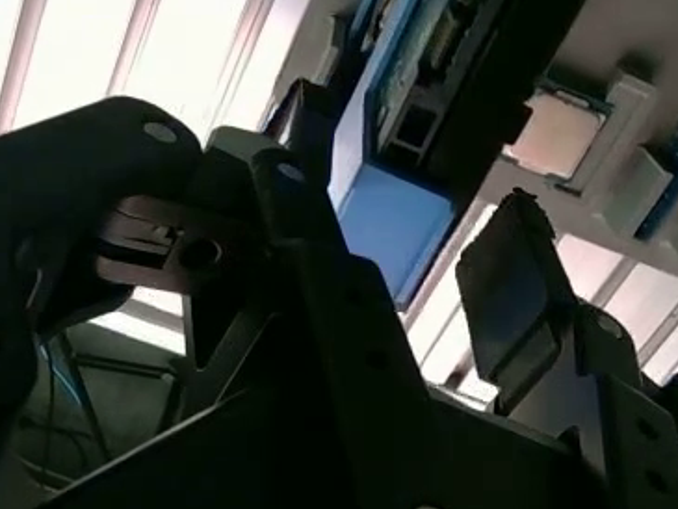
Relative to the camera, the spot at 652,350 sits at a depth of 0.37 m.
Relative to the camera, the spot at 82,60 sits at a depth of 0.30 m.
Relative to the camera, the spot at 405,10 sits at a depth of 0.17 m.
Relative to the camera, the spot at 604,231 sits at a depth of 0.32 m.
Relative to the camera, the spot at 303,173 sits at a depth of 0.12 m.
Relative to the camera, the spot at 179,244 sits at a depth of 0.10 m.
